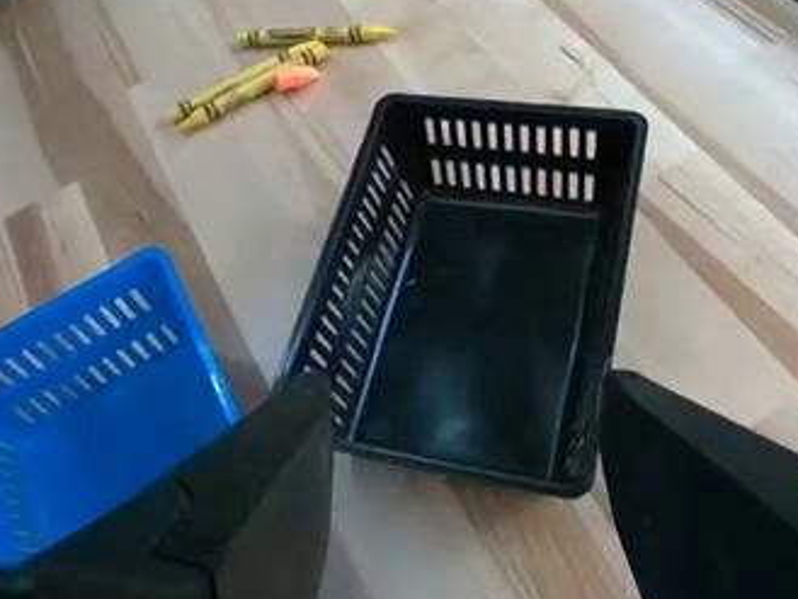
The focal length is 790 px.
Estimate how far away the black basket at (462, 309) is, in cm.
32.2
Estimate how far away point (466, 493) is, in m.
0.299
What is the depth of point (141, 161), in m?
0.423
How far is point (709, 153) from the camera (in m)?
0.357
